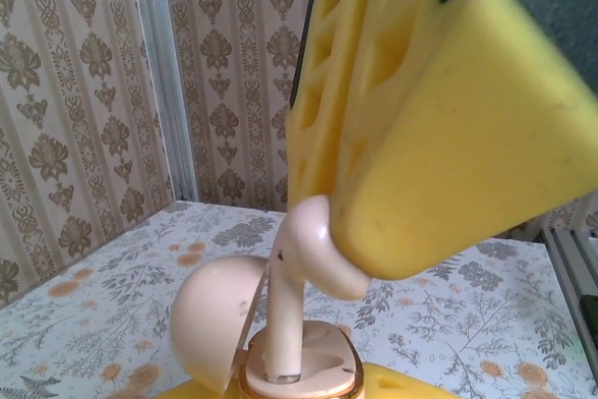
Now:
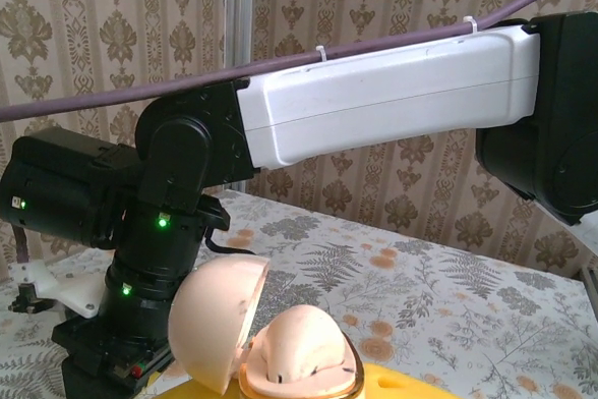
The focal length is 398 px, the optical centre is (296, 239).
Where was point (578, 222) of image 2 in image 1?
moved
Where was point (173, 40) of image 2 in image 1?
[84, 55]
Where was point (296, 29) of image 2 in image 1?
[218, 22]
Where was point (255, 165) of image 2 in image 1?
moved
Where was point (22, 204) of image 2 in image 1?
moved
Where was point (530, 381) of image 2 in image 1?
[494, 365]
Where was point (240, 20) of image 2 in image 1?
[158, 22]
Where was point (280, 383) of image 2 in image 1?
moved
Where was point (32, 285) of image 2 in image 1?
out of view
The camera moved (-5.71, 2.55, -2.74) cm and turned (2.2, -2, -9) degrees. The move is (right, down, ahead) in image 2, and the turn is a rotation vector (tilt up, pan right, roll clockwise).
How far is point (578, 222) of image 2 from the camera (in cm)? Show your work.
Same point in image 1: it moved, so can't triangulate
Estimated depth ≈ 28.3 cm
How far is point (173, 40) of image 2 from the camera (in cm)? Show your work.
Same point in image 1: (84, 55)
Lens distortion: small
Without the rotation = (84, 55) rotated by (-2.2, 2, 9) degrees = (134, 47)
Disparity in x = 134 - 173 = -39 px
Pixels from centre = 134 - 296 = -162 px
Depth = (focal length · move right - pixels from centre · move ahead) / disparity = (398 · (-5.71) - (-162) · (-2.74)) / (-39) = (-2272.58 - 443.88) / (-39) = -2716.46 / (-39) = 69.7 cm
